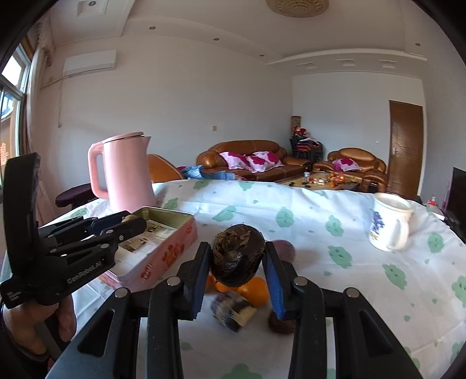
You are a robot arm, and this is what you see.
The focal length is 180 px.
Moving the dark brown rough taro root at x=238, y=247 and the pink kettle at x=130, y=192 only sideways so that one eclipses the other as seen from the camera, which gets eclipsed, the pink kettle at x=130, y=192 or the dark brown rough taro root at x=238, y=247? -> the pink kettle
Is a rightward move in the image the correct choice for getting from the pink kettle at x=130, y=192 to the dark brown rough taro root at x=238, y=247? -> yes
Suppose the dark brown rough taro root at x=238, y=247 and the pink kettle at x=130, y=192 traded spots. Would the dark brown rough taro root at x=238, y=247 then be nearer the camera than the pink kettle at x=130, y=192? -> no
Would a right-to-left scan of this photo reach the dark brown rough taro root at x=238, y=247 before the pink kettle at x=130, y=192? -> yes
